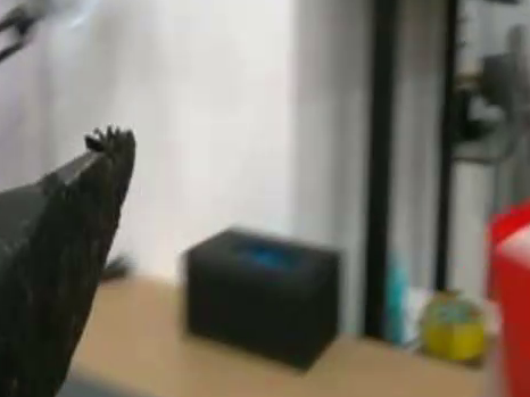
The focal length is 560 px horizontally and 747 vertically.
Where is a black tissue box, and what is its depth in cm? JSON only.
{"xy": [261, 290], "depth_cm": 73.1}
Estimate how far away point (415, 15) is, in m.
1.328
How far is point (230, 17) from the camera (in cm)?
86.4
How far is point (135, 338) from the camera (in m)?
0.788
